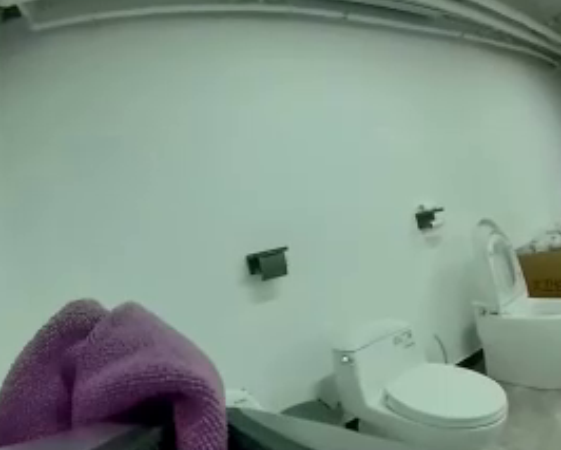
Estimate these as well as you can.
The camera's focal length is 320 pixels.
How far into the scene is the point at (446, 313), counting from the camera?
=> Maybe 2077 millimetres.
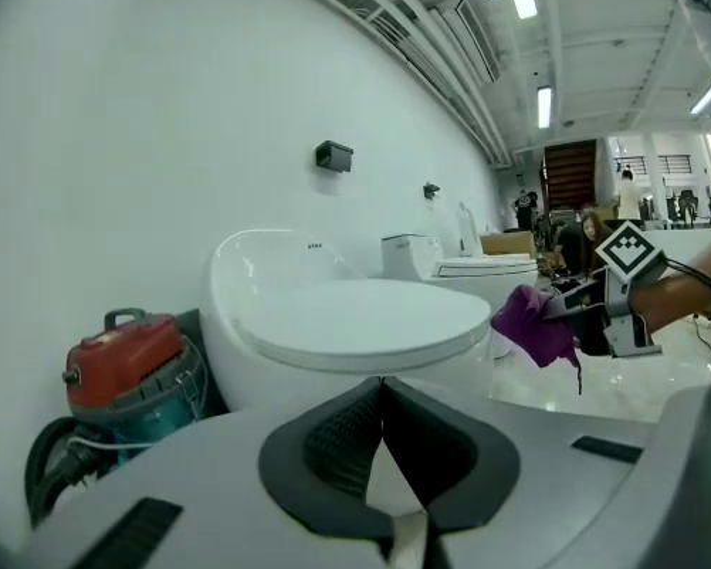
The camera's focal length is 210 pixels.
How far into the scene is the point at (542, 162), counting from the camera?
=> Maybe 4104 millimetres.
